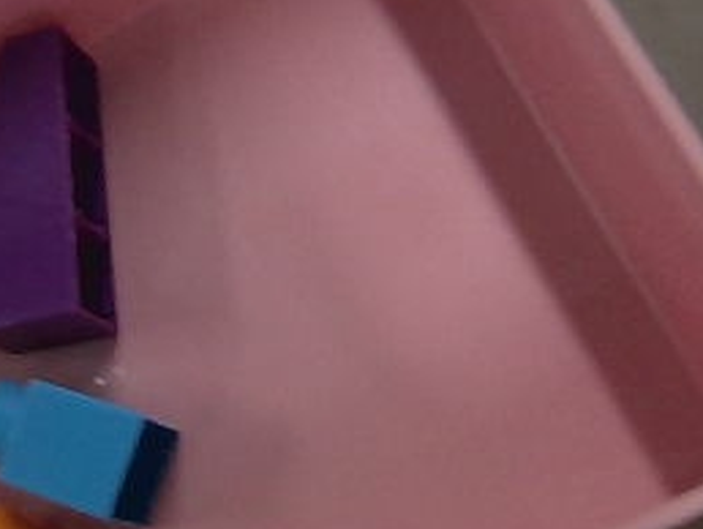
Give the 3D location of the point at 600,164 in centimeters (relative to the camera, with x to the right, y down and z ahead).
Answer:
(6.5, -2.6, 34.2)

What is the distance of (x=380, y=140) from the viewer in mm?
389

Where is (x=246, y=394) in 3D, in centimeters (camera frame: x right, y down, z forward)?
(-3.1, 3.9, 37.6)

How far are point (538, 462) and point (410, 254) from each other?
0.235ft

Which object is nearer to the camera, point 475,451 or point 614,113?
point 614,113

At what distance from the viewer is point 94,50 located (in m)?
0.420

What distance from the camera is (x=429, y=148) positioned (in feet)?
1.264

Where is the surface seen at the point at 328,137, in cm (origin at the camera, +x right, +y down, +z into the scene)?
(-0.7, -3.9, 39.3)

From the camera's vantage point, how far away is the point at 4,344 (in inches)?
14.91

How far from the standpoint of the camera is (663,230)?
313 mm

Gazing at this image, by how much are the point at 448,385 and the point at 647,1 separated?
0.127 meters

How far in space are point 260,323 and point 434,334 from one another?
2.09 inches

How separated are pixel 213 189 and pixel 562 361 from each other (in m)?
0.120

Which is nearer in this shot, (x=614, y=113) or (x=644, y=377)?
(x=614, y=113)

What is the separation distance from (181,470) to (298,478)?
0.120 ft

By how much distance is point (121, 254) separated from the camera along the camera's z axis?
0.397m

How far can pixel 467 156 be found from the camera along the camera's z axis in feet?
1.254

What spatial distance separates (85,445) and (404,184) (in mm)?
123

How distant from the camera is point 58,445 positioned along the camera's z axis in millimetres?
353

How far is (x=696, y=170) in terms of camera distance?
0.266 m

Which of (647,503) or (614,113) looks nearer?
(614,113)
